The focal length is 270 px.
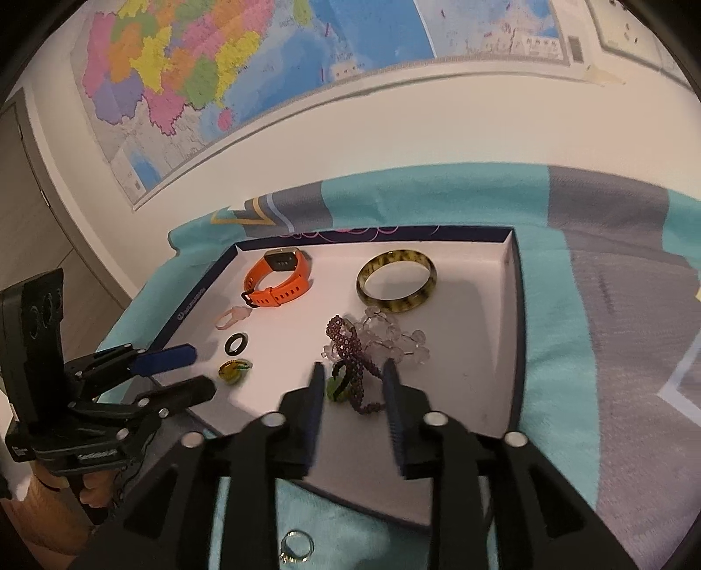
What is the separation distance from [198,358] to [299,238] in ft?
0.50

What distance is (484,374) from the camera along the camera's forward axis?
0.13m

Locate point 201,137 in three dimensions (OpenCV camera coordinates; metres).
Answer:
(-0.233, -0.255, 0.307)

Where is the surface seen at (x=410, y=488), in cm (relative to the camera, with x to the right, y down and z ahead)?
(2.8, 8.9, 10.5)

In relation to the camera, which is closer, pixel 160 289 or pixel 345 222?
pixel 345 222

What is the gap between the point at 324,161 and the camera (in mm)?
289

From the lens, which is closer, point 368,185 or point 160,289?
point 368,185

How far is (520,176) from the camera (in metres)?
0.20

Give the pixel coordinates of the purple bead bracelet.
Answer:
(351, 351)

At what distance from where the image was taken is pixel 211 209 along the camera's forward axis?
1.384 ft

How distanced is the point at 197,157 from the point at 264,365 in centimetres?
37.3

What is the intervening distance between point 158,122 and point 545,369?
0.60 meters

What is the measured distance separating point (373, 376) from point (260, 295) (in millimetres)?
129

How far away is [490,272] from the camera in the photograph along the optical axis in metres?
0.18

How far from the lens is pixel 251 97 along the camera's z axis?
24.3 centimetres

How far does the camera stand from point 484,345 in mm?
145

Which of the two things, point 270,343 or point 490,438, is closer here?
point 490,438

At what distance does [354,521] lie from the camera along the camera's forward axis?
0.331ft
